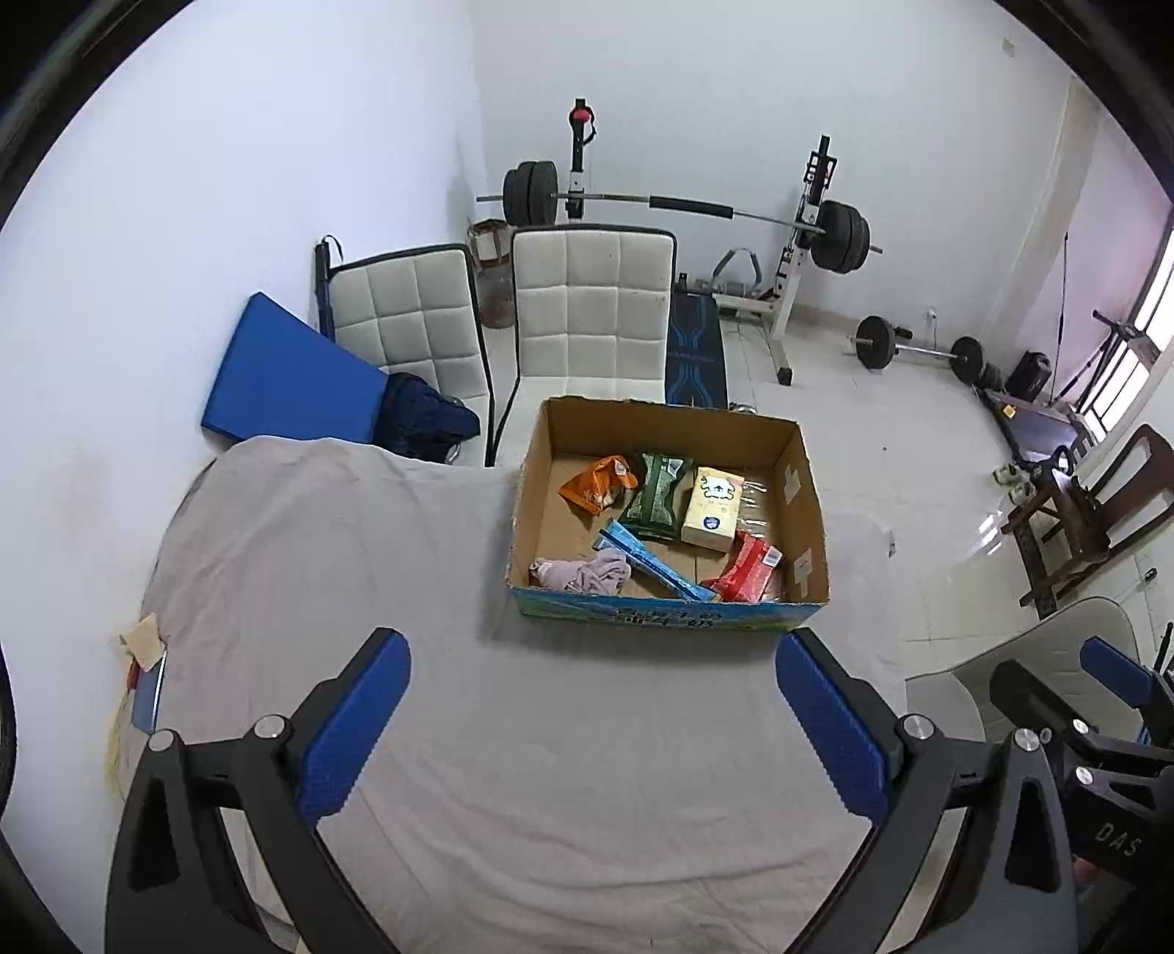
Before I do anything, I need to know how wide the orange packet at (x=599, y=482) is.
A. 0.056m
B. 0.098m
A
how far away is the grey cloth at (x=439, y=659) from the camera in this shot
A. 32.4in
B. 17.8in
B
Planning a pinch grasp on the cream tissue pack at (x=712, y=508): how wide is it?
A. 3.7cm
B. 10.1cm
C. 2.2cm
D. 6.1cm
D
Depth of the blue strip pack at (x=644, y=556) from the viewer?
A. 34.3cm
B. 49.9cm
B
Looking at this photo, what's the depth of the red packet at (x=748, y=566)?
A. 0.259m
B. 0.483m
B
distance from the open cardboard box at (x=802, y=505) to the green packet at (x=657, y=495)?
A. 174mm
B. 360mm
A
